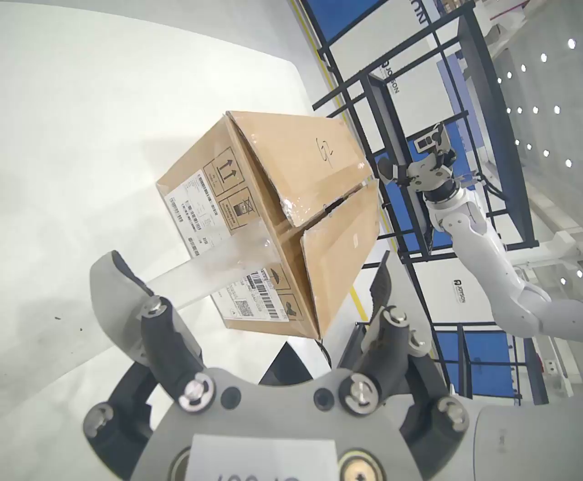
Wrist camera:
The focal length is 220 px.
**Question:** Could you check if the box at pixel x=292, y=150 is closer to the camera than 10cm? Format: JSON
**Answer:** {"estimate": false}

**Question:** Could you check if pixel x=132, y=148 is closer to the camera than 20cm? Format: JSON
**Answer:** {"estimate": false}

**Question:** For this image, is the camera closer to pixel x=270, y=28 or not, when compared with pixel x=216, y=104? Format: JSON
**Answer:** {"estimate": false}

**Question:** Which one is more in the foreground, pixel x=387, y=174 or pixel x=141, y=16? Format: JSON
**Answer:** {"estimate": "pixel x=387, y=174"}

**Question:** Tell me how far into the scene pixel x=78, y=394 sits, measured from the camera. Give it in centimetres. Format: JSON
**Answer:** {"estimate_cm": 19.2}

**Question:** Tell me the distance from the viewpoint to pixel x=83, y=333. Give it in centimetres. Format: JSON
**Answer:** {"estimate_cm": 20.4}

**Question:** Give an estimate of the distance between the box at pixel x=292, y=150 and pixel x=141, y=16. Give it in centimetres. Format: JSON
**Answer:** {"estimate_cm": 147.5}

